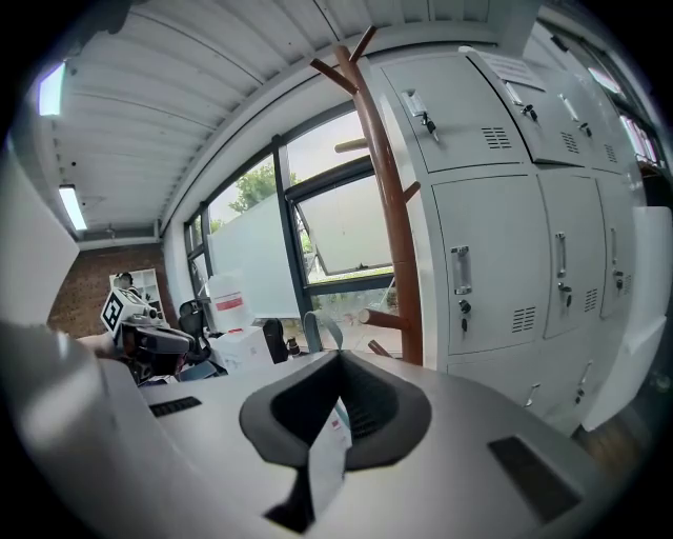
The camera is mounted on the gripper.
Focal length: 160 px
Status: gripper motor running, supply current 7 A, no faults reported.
What's the depth to the peg at (382, 317) (inches)? Digits only.

6.9

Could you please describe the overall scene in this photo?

This is a wide-angle indoor view of a room with a pale ribbed ceiling, large dark-framed windows and a brick wall at the far end. Light-coloured metal lockers stand on the right beside a brown wooden stand, and boxes and equipment are gathered on the left. A smooth grey surface with a dark-rimmed opening fills the foreground.

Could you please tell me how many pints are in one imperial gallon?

Eight pints

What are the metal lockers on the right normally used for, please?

They are normally used for storing belongings securely.

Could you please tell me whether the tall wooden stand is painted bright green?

No, the wooden stand is brown.

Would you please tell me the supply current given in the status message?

7 A

